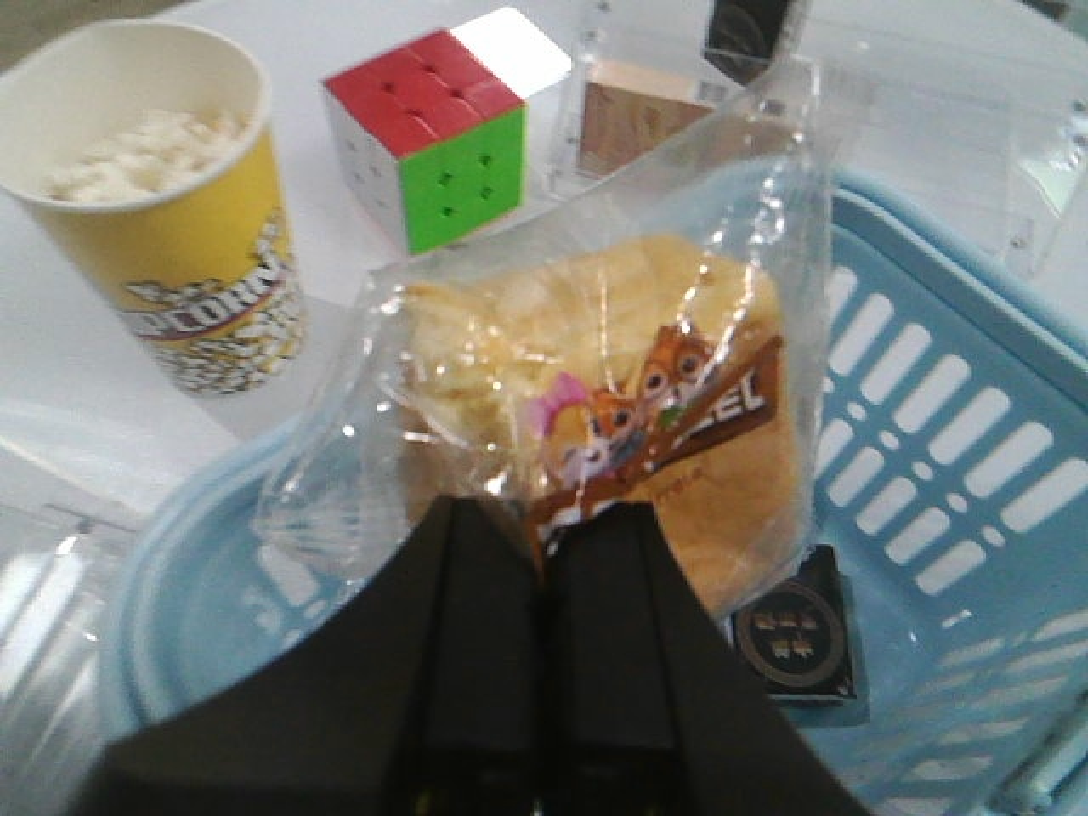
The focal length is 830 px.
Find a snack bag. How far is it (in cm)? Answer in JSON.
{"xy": [614, 349], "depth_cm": 11.7}
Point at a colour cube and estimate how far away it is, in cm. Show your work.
Location: (429, 128)
Edge pixels: (395, 50), (474, 229)
Size in pixels = sqrt((474 - 395)^2 + (229 - 50)^2) = 196 px
Actual size: about 11.8 cm
Distance = focal length * actual size / size in pixels = 830 * 11.8 / 196 = 50.0 cm
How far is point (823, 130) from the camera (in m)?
0.156
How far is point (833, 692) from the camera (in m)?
0.371
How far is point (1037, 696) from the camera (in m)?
0.265
